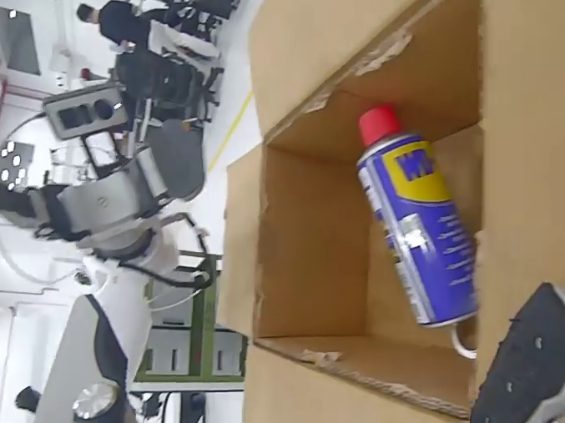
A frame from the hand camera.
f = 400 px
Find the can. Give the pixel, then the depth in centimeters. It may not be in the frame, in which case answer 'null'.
(419, 228), 32.6 centimetres
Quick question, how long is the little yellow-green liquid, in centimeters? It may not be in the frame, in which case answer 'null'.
null
